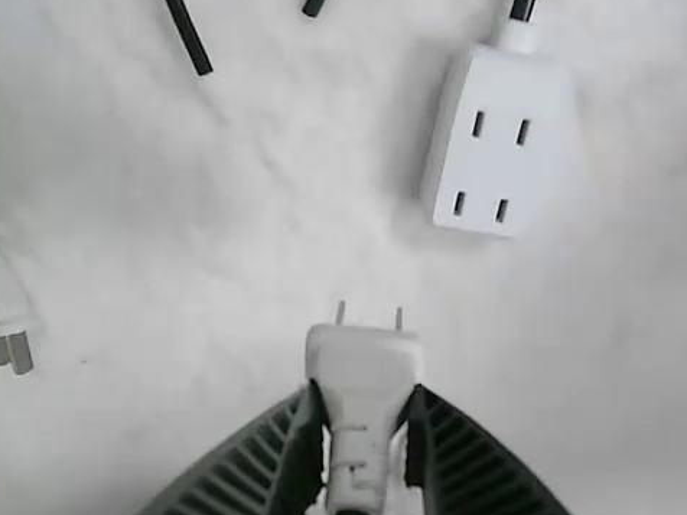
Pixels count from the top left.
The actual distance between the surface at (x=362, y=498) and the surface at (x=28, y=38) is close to 15.3 cm.
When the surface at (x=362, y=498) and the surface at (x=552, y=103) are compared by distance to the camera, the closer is the surface at (x=362, y=498).
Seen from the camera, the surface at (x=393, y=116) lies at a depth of 18.8 cm.
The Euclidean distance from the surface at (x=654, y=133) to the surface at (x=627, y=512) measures 14.8 cm.
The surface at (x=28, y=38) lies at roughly 18.5 cm from the camera.
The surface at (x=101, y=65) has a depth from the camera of 18.7 cm.
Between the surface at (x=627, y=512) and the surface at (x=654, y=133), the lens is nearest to the surface at (x=654, y=133).
